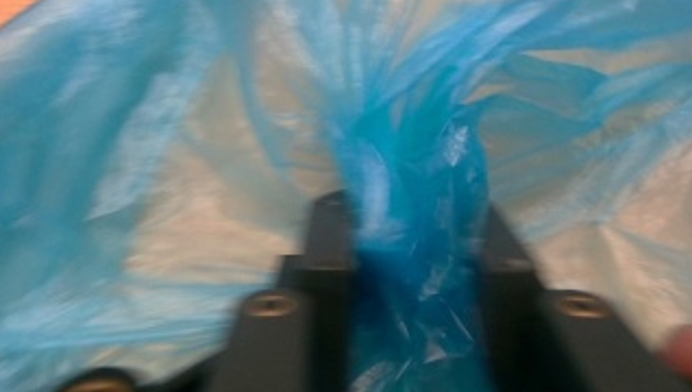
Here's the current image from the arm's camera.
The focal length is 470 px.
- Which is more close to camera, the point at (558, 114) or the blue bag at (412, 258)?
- The blue bag at (412, 258).
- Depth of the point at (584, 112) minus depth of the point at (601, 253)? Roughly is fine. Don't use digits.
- One inch.
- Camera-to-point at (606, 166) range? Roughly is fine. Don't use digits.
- Six inches.
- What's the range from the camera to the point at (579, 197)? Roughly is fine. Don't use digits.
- Six inches.
